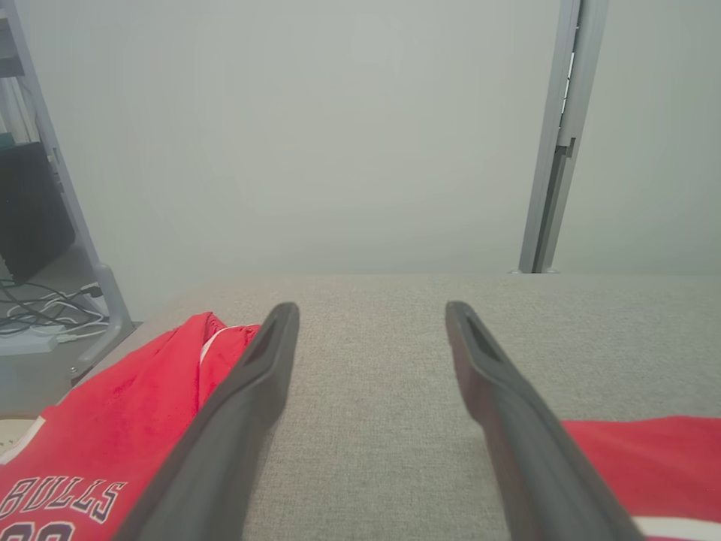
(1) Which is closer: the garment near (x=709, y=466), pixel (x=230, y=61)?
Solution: garment near (x=709, y=466)
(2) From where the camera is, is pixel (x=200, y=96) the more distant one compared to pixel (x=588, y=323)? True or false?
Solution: True
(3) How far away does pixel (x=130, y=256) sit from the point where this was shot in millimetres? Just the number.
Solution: 830
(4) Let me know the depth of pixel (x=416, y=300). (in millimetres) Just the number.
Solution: 412
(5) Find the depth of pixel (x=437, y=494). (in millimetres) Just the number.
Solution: 208
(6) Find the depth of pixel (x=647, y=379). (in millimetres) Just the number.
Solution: 268
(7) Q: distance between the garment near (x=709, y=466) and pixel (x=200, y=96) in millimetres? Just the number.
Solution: 783
